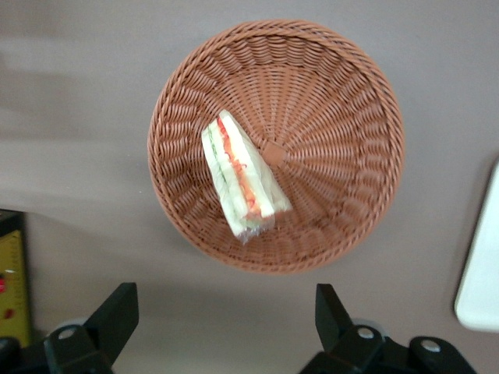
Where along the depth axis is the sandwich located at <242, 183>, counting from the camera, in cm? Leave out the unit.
30.6
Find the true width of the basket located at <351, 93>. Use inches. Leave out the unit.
11.4
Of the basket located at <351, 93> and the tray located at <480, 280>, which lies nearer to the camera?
basket
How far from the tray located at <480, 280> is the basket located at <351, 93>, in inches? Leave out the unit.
13.1
